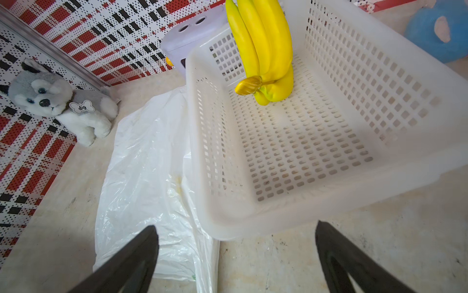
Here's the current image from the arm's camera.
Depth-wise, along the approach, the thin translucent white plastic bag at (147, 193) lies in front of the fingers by 20.2cm.
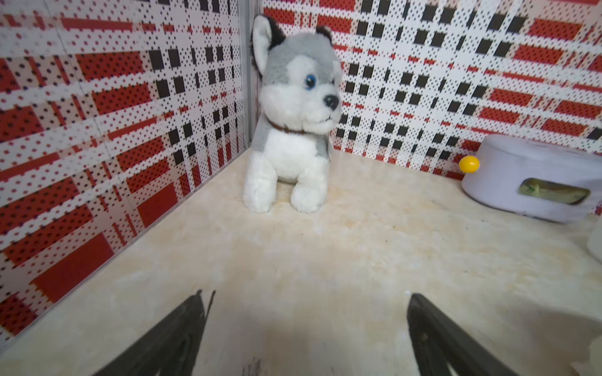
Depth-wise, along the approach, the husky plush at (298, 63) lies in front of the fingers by 19.5cm.
